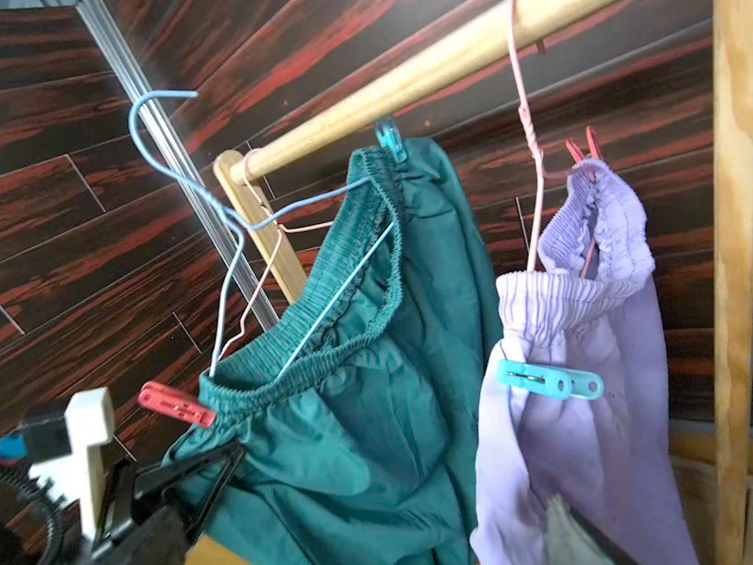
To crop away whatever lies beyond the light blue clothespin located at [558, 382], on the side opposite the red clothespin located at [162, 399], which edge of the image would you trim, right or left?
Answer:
right
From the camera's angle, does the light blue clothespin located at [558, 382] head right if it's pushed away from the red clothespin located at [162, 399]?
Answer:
yes
